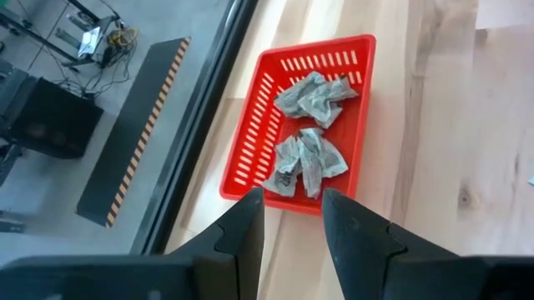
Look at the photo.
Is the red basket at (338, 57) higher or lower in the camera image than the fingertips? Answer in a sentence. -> In the camera image, the red basket at (338, 57) appears higher than the fingertips.
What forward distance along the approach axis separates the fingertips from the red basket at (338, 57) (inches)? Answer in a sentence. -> Along the gripper's pointing direction, the red basket at (338, 57) lies ahead of the fingertips by 6.5 in.
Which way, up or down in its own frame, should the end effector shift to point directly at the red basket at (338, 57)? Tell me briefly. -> Move up.
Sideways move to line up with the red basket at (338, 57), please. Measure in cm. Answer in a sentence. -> The lateral shift required before the jaws line up with the red basket at (338, 57) is 5.2 cm to the right.
